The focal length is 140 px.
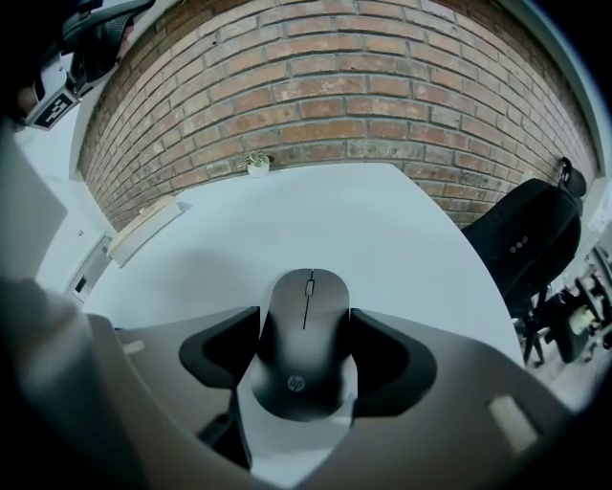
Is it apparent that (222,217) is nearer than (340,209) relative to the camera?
No

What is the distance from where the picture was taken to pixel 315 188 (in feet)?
0.953

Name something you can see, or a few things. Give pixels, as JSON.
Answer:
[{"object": "computer mouse", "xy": [308, 307]}]

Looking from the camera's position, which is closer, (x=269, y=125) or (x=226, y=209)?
(x=226, y=209)

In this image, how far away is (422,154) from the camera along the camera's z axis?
329 mm

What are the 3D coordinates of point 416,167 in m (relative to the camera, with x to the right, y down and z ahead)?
(0.344, -0.229, 0.362)

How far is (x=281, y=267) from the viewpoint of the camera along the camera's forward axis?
0.512ft

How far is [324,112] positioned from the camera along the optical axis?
303mm

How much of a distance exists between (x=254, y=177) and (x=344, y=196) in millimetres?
287

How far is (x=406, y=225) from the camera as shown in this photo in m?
0.175

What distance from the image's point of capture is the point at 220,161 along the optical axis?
1.369ft

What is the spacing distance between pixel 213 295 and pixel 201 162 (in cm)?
52.4

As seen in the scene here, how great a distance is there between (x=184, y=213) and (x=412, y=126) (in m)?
0.666

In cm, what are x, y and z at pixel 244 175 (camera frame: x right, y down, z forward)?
(-21.2, -22.1, 44.5)

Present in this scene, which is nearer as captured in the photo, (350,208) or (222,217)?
(350,208)

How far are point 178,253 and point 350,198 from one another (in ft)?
1.033

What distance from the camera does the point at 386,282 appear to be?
0.410 feet

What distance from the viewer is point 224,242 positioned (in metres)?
0.203
